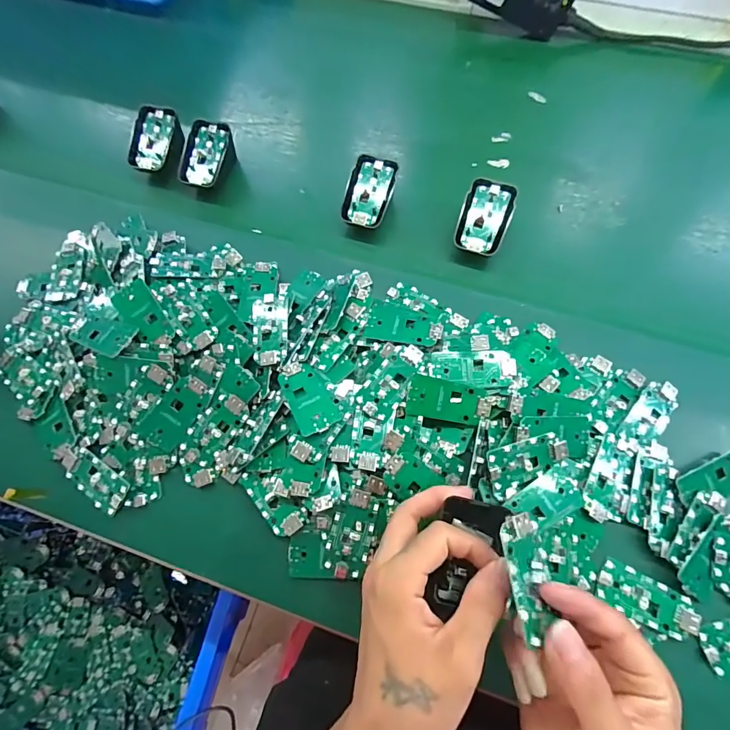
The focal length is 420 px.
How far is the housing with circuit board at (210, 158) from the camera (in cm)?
45.1
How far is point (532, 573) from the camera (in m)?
0.22
